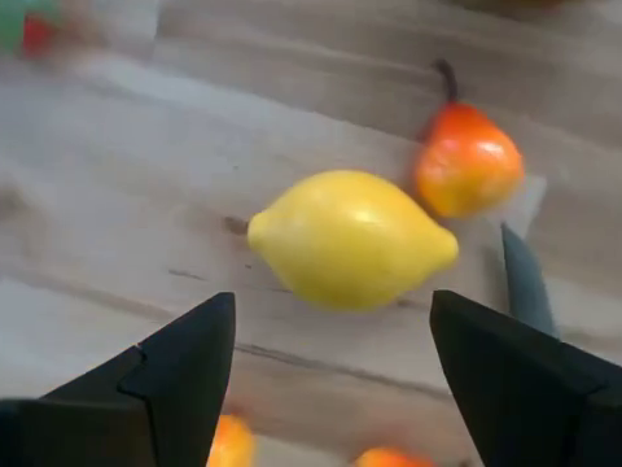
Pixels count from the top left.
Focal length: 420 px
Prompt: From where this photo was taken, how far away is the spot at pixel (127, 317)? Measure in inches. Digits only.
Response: 6.7

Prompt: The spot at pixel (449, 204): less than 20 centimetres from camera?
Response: yep

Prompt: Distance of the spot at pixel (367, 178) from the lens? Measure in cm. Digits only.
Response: 12.8

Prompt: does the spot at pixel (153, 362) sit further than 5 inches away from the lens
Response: nope

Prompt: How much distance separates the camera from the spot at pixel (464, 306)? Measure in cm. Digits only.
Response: 9.5

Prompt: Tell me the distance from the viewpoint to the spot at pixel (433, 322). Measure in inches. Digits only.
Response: 4.2

